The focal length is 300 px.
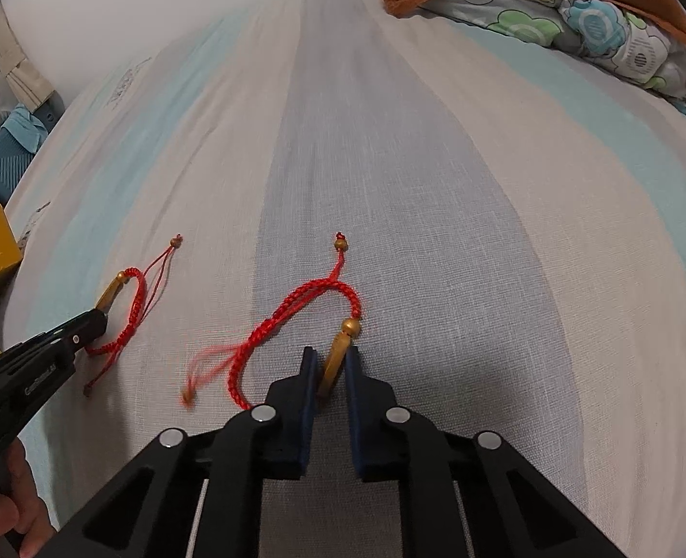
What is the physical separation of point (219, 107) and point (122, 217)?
0.582 feet

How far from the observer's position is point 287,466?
0.063 m

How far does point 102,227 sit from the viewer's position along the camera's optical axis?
218mm

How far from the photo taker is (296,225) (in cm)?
16.5

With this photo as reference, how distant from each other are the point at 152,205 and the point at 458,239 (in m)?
0.235

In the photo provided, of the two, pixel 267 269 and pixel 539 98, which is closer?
pixel 267 269

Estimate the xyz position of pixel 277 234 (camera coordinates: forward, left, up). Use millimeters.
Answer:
(164, 37, 25)

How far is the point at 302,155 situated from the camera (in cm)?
20.1

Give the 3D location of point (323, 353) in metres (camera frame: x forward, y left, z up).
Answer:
(0.125, 0.008, -0.032)

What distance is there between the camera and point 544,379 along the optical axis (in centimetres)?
10.4

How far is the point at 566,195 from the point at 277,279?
186mm

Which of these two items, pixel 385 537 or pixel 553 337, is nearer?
pixel 385 537

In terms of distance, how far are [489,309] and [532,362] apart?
32 mm

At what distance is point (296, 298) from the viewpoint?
0.138m

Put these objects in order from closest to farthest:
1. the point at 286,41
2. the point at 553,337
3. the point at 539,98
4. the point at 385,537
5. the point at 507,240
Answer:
the point at 385,537 < the point at 553,337 < the point at 507,240 < the point at 539,98 < the point at 286,41

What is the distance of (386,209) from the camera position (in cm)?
16.1

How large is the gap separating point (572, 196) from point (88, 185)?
20.89 inches

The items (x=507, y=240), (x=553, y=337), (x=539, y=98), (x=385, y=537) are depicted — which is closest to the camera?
(x=385, y=537)

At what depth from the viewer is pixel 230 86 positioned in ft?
1.064

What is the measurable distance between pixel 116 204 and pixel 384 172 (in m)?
0.263

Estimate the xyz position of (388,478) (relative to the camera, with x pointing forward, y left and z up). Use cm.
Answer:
(6.4, -1.2, -5.1)

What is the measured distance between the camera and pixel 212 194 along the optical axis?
197mm

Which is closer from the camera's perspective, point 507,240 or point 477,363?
point 477,363
